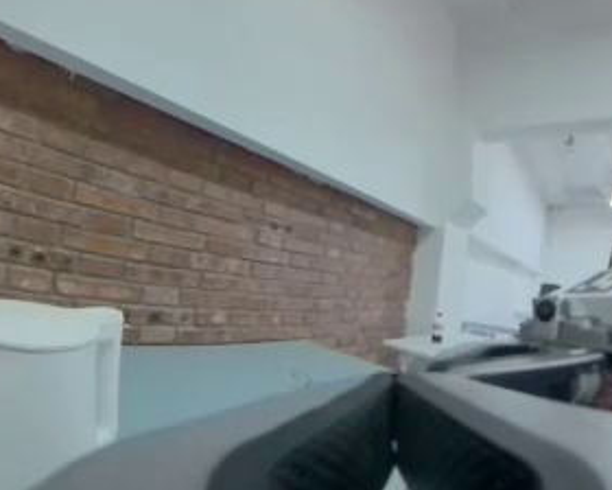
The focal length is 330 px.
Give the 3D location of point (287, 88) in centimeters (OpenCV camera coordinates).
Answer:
(-7.7, -53.2, 106.3)

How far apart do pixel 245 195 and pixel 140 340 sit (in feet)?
1.841

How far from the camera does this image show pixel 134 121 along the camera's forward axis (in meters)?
0.867

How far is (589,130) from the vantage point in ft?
4.813

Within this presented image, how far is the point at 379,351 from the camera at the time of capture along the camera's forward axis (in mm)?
1787

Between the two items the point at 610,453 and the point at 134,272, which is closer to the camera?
the point at 610,453

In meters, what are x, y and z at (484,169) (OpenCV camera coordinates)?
(1.161, -0.490, 1.915)

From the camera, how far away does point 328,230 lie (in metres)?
1.443

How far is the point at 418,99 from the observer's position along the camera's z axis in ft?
5.530

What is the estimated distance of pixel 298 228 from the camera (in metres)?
1.323

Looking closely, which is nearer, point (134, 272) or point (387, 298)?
point (134, 272)

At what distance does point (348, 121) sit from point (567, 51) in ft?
5.297

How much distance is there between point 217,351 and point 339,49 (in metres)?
1.221

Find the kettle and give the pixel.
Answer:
(33,401)

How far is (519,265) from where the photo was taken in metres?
3.799

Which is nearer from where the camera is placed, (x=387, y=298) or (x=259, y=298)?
(x=259, y=298)

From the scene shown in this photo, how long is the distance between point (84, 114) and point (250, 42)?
530 millimetres

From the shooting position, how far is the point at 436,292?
6.160ft
